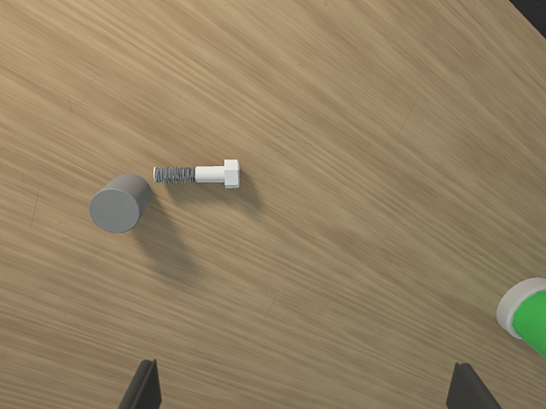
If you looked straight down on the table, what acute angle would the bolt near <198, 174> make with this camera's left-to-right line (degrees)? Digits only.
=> 1
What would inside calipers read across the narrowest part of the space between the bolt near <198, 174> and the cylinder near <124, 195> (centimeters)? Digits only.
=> 1.1
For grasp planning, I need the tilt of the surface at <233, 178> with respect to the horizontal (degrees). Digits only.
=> 1
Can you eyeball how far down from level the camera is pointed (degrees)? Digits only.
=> 68
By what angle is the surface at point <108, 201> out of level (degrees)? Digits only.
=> 0
